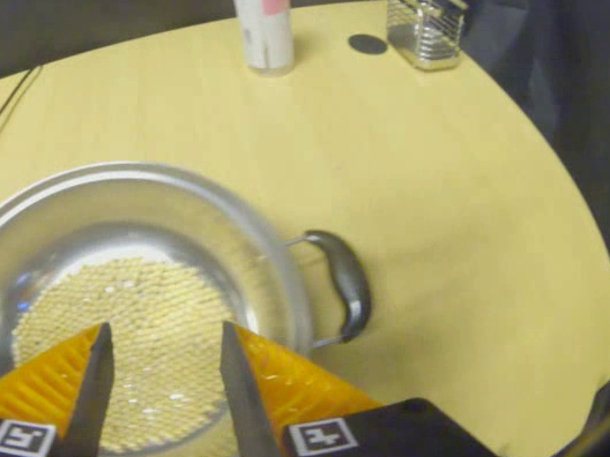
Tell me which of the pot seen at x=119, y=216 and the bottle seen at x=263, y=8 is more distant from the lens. The bottle
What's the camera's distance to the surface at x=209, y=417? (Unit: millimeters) 223 mm
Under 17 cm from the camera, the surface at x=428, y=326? No
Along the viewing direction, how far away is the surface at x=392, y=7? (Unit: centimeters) 40.4 cm
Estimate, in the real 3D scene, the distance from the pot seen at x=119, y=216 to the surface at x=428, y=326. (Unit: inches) 10.4 in
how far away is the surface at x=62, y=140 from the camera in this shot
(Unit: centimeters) 35.3 cm
